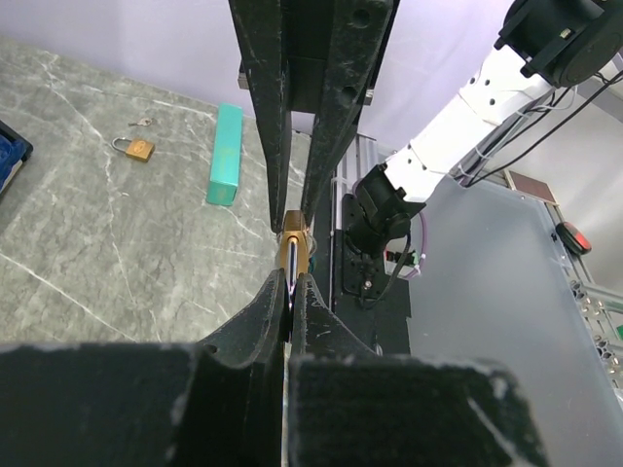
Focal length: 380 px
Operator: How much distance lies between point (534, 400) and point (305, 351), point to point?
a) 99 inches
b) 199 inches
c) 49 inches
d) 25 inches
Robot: d
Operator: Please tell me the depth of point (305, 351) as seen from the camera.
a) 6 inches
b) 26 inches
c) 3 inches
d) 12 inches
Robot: c
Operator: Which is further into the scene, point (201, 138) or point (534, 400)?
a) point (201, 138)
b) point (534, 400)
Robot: a
